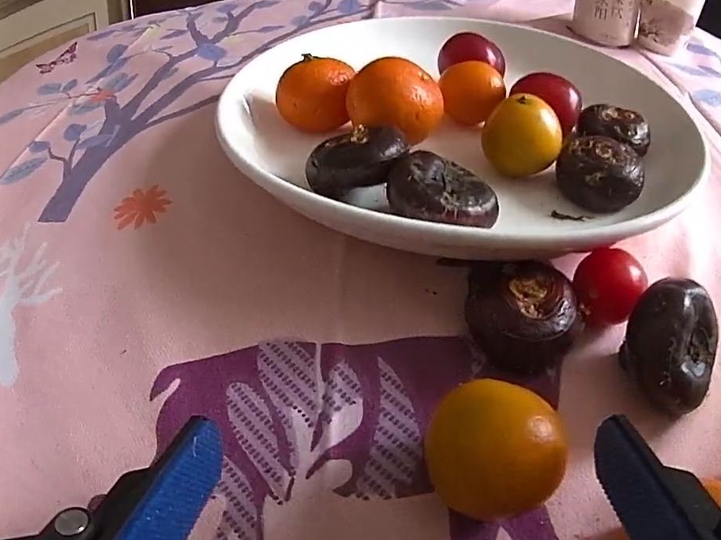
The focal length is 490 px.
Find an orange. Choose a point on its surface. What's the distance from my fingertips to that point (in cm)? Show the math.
Where the fingertips would meet: pixel (406, 416), depth: about 13.1 cm
Orange: pixel (494, 445), depth: about 11.0 cm
Ahead = object depth - fingertip depth = 11.0 - 13.1 = -2.1 cm
Right of the fingertips: about 2.1 cm
Down from the fingertips: about 0.2 cm
Straight-line distance = sqrt(ahead^2 + right^2 + down^2) = sqrt((-2.1)^2 + 2.1^2 + 0.2^2) = 3.0 cm
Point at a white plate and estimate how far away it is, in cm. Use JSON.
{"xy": [266, 149], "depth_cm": 22.4}
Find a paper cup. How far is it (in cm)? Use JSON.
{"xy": [674, 0], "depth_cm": 34.7}
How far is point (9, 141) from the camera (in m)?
0.28
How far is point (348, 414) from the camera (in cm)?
15.0
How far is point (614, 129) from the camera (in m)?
0.22
